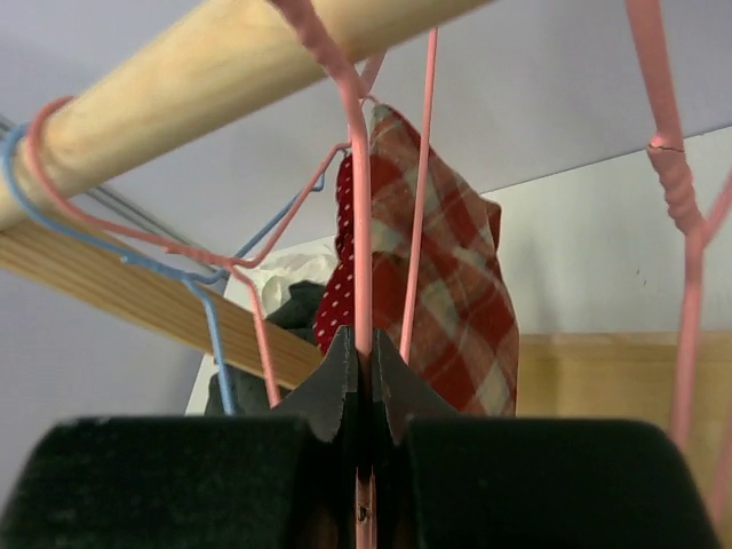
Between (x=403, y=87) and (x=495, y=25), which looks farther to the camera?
(x=403, y=87)

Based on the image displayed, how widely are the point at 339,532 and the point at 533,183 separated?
758 millimetres

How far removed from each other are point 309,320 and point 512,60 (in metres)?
0.460

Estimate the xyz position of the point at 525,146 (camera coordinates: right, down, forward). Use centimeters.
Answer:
(23.8, -20.3, 68.5)

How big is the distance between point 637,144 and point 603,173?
0.059 meters

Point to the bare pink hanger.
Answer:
(357, 219)

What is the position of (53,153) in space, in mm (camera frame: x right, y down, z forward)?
(-117, -46, 163)

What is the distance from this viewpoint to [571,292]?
0.621 metres

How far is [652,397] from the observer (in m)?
0.500

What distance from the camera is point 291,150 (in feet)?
2.474

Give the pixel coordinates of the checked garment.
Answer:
(452, 276)

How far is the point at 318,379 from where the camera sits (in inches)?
3.88

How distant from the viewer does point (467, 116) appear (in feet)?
2.125

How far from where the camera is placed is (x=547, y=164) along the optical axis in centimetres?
71.0

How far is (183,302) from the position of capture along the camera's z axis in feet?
1.128

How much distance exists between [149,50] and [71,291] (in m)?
0.211

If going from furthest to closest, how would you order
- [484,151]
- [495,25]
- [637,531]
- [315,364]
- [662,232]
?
[484,151] > [662,232] > [495,25] > [315,364] > [637,531]

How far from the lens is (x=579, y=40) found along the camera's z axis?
1.741 feet

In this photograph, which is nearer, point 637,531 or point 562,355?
point 637,531
